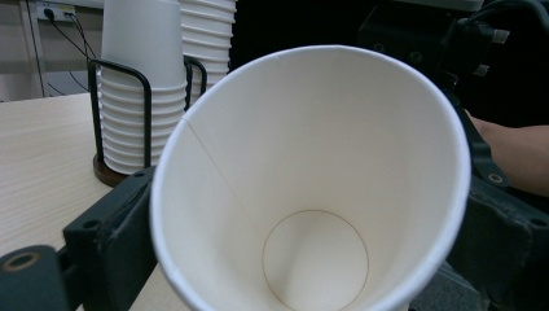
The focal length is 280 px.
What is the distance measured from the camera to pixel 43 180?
0.950 feet

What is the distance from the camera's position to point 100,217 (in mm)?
62

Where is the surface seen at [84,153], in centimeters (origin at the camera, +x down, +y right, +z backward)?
(-0.3, -23.7, -34.9)

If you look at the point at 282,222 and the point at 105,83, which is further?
the point at 105,83

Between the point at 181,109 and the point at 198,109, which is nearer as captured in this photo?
the point at 198,109

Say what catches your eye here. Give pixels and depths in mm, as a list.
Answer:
- cup (311, 180): 116 mm

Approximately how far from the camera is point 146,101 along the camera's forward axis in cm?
26.6

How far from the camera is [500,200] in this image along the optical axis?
64 millimetres

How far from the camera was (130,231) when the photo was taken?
0.066m

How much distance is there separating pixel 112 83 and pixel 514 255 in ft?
1.006

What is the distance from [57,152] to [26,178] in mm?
58

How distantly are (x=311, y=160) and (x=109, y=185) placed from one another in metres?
0.275

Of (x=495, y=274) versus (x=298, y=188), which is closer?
(x=495, y=274)

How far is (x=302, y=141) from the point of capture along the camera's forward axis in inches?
3.92

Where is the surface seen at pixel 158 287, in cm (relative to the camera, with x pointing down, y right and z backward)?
(9.9, -8.8, -21.2)

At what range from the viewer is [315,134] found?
0.098 m

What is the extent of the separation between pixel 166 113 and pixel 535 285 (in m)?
0.294

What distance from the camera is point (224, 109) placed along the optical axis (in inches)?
3.43
